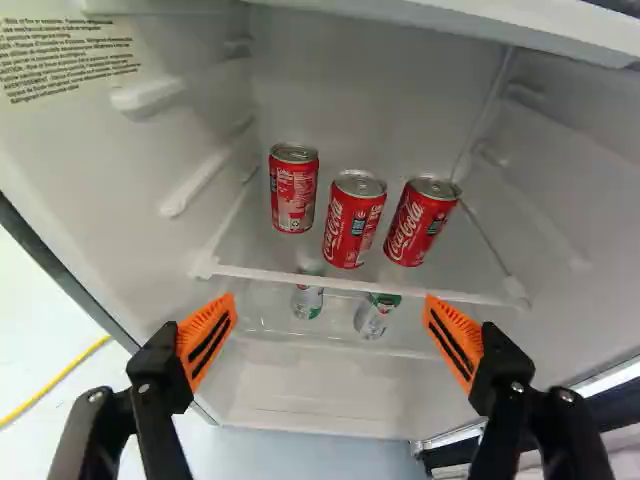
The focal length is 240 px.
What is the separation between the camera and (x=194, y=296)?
27.7 centimetres

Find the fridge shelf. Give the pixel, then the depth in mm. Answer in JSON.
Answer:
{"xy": [370, 286], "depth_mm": 279}

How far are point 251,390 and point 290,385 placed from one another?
3.22 inches

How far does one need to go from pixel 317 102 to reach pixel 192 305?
1.160ft

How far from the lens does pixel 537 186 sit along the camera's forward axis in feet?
0.944

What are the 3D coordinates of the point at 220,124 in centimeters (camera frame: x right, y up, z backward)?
(-13.3, 15.3, -28.6)

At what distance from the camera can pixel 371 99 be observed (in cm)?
38.0

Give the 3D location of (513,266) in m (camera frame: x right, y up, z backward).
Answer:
(0.241, -0.020, -0.312)

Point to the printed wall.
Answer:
[66,56]

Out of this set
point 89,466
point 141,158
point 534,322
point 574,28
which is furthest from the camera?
point 534,322

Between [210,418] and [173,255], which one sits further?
[210,418]

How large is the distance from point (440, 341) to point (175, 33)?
31.1cm

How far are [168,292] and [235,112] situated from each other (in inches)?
9.73

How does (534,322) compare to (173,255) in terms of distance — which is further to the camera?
(534,322)

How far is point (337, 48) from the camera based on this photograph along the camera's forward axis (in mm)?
339

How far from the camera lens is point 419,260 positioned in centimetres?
29.7

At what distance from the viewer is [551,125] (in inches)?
10.77

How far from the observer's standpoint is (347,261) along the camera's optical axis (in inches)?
11.03

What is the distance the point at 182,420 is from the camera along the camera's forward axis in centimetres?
46.1
